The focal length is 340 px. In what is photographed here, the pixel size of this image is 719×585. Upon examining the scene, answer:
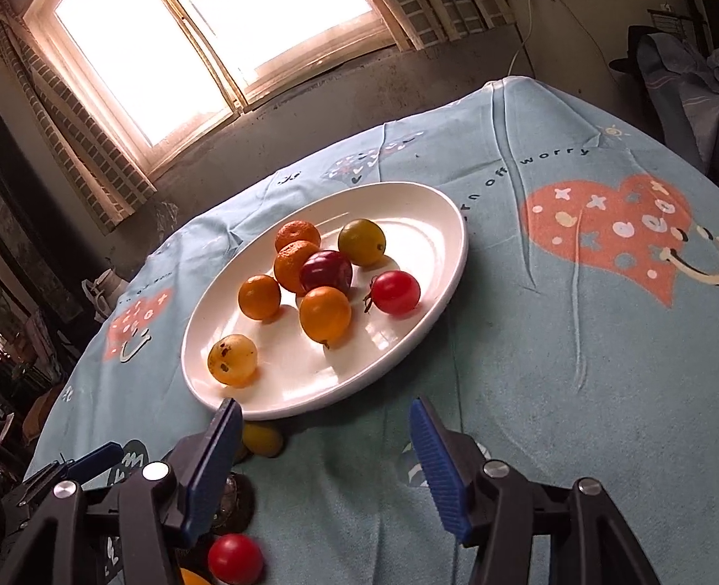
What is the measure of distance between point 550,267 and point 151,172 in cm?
137.5

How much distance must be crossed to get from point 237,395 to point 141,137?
54.15 inches

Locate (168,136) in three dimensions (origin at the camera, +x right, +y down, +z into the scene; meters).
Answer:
(-0.724, -0.628, 1.068)

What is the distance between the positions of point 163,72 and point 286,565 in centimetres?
137.3

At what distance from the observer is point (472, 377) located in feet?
0.55

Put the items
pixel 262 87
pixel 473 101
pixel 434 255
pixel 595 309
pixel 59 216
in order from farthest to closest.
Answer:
pixel 59 216 > pixel 262 87 > pixel 473 101 > pixel 434 255 > pixel 595 309

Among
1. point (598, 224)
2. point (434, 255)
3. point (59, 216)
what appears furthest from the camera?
point (59, 216)

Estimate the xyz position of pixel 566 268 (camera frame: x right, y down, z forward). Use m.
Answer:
(0.127, -0.017, 0.179)

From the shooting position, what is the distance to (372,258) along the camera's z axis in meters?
0.27

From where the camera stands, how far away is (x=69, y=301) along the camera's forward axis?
4.182 ft

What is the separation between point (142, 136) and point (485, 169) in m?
1.38

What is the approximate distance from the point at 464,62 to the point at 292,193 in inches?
30.67

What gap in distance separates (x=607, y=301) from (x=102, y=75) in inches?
64.22

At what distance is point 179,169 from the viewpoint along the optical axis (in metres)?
1.09

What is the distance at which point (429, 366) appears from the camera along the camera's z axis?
0.19 meters

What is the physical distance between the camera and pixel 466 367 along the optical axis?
0.17 m

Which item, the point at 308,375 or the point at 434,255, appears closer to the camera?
the point at 308,375

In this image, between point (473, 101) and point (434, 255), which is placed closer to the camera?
point (434, 255)

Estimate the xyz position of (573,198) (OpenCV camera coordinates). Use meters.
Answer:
(0.163, -0.073, 0.215)

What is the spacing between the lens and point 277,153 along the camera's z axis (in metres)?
1.07

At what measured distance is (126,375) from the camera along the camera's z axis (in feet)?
1.12

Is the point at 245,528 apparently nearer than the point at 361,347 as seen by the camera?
Yes

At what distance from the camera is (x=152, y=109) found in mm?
999
